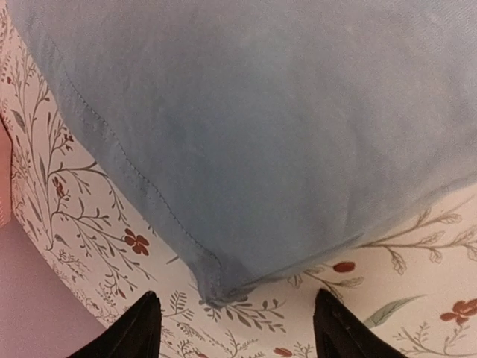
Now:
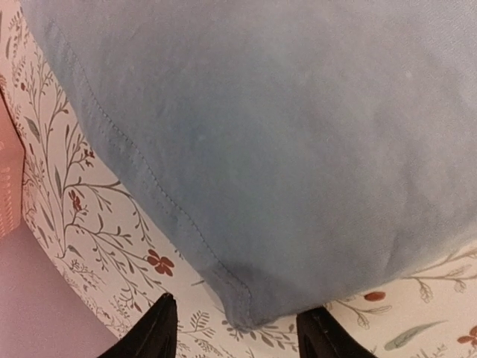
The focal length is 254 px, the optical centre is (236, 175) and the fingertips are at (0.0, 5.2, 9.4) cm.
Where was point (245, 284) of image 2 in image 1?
[214, 255]
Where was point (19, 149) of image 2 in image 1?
[6, 142]
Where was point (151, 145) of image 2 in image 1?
[120, 121]
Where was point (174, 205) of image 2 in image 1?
[142, 178]
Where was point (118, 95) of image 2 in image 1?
[91, 76]
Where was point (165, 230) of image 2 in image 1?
[137, 205]
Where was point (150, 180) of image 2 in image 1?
[120, 155]
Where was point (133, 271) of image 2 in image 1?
[114, 254]
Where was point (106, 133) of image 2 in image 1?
[81, 114]
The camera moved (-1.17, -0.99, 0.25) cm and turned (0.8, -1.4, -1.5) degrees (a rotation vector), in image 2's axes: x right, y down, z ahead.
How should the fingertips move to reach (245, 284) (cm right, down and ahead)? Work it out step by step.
In image 1: (214, 255)
Lens distortion: small
With the camera's turn undone = (214, 255) rotated by (-0.8, 1.4, 1.5) degrees = (218, 258)
Shift in x = 218 − 245 = -27 px
Pixels from centre = 218 − 236 = -18 px
Depth = (focal length × move right − pixels from centre × move ahead) / shift = (254 × (-1.17) − (-18) × 0.25) / (-27) = (-297.18 − (-4.5)) / (-27) = -292.68 / (-27) = 10.8 cm
Right of the camera ≈ 0.4 cm
Down from the camera ≈ 4.9 cm
Offset = (right, down, depth) − fingertips = (0.4, 4.9, 10.8) − (0.0, 5.2, 9.4) = (0.4, -0.3, 1.4) cm
Between the fingers? maybe
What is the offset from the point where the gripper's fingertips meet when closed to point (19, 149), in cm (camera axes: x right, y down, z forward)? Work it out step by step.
In image 1: (6, 142)
Lens distortion: too large to triangulate
Depth ≈ 15.7 cm
Right of the camera ≈ -18.0 cm
Down from the camera ≈ -2.2 cm
Offset = (right, down, depth) − fingertips = (-18.0, -2.2, 15.7) − (0.0, 5.2, 9.4) = (-18.0, -7.4, 6.3) cm
Between the fingers? no
